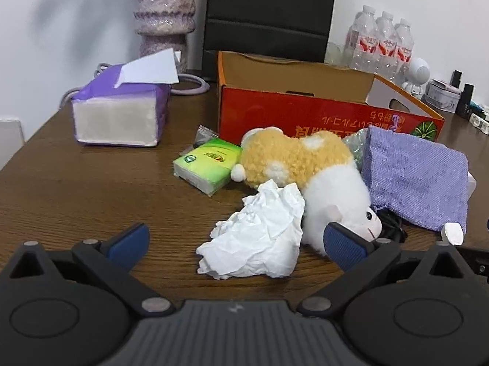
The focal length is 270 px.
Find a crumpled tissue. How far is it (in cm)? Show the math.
Location: (257, 234)
Endpoints: (212, 230), (301, 228)
Size in the image = √((301 − 212)² + (230 − 228)²) = 89 px
True size ≈ 6.2 cm
Depth = focal length × true size ÷ size in the image = 270 × 6.2 ÷ 89 = 18.8 cm
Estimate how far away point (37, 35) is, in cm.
53.2
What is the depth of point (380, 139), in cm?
23.5
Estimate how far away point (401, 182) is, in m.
0.222
